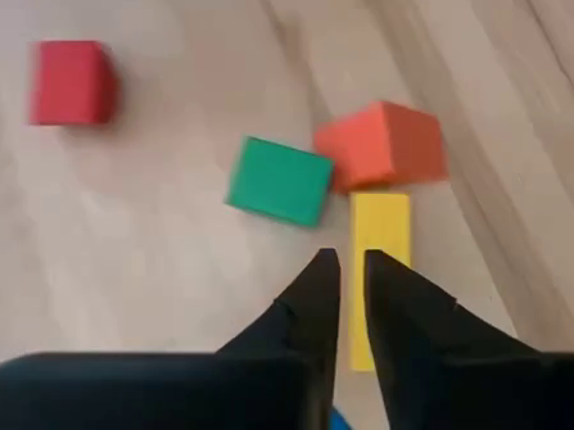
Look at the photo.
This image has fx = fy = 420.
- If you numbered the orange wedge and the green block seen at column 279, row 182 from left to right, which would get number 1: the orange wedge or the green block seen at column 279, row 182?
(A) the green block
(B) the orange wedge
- A
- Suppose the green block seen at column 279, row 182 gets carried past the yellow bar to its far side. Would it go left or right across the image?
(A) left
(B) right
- B
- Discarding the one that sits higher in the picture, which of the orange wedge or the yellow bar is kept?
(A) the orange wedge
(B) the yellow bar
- B
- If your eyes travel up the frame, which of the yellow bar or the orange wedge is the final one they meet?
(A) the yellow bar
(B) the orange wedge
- B
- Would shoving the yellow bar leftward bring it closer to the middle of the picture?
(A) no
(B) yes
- B
